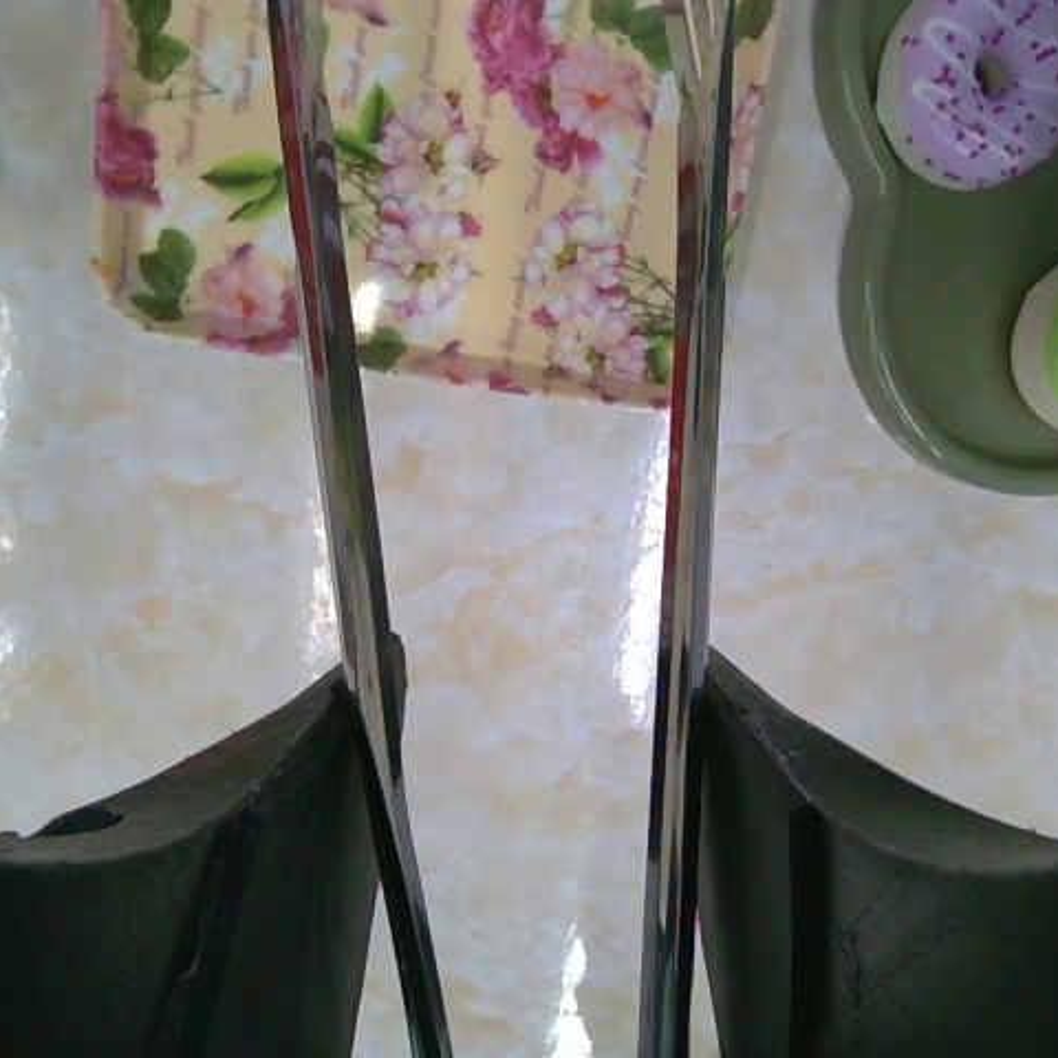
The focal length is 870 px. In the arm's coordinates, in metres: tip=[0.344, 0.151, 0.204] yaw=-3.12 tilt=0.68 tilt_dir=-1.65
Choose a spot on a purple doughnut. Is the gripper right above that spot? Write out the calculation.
Purple doughnut: at (984, 78)
Spot straight below the gripper: (504, 494)
Error right in the picture ≈ 0.164 m
Error up in the picture ≈ 0.147 m
Picture right, in the arm's axes = (cos(yaw), sin(yaw)) = (cos(-3.12), sin(-3.12)) = (-1.000, -0.022)
Picture up, in the arm's axes = (-sin(yaw), cos(yaw)) = (0.022, -1.000)
Move = error right * picture right + error up * picture up = 0.164 * (-1.000, -0.022) + 0.147 * (0.022, -1.000) = (-0.161, -0.151) m
Target = tip + move = (0.344, 0.151) + (-0.161, -0.151) = (0.183, 0.000) m
Length of the move = sqrt((-0.161)^2 + (-0.151)^2) = 0.221 m
Lined up (within 0.02 m)? 0.221 >= 0.02, so no
